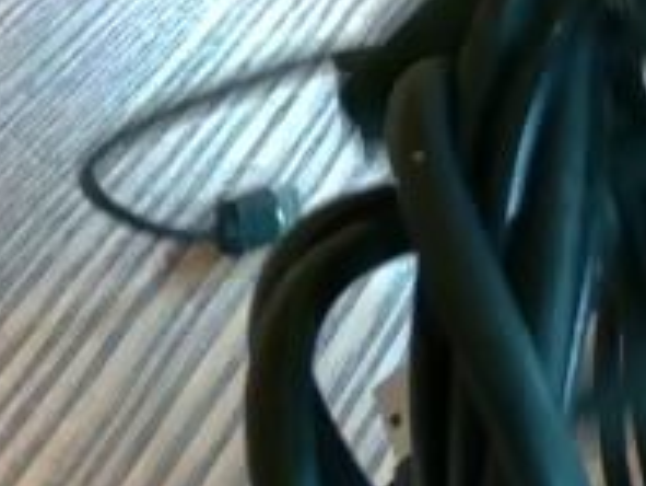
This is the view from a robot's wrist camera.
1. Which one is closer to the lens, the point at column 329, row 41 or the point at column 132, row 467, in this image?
the point at column 132, row 467
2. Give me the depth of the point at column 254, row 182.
about 28.3cm
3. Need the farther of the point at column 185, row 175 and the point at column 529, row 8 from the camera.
the point at column 185, row 175
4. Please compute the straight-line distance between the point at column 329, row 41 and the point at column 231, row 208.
about 6.4cm
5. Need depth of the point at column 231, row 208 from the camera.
about 27.5cm
